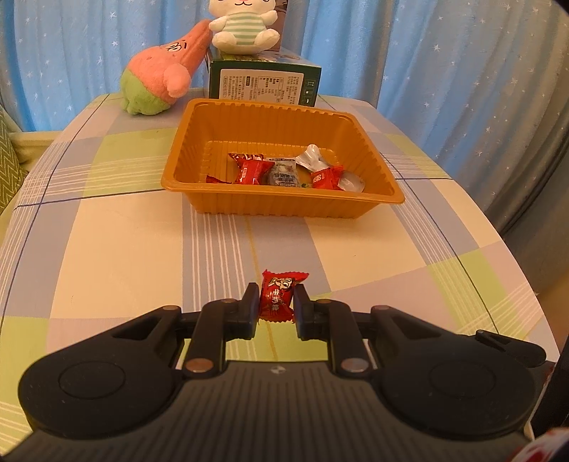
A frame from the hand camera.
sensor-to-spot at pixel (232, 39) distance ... 14 in.
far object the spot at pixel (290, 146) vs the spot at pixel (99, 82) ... The spot at pixel (99, 82).
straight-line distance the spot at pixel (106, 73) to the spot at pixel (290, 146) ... 30 in.
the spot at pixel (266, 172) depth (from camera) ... 13 in.
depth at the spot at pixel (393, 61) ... 26 in.
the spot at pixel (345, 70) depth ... 28 in.
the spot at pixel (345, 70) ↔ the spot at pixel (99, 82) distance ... 34 in.
